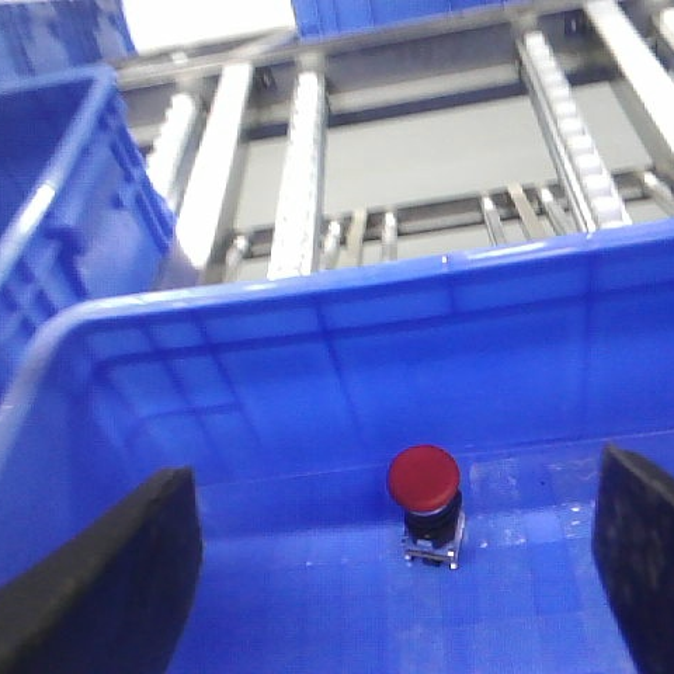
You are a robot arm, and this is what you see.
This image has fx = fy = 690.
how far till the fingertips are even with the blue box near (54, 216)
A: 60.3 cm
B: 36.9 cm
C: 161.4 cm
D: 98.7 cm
B
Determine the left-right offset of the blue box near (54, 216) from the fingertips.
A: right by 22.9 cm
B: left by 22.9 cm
B
